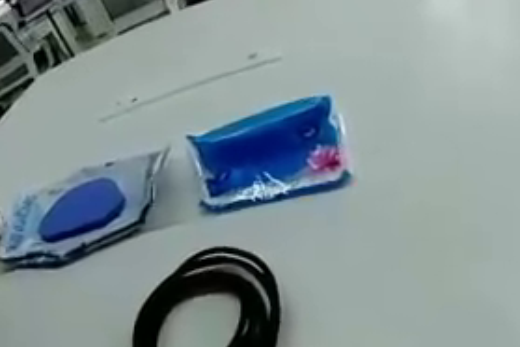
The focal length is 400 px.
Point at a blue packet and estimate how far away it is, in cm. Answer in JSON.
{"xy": [269, 150], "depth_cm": 34.0}
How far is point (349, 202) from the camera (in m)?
0.29
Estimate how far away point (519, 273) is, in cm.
19.6
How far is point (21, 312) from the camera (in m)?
0.34
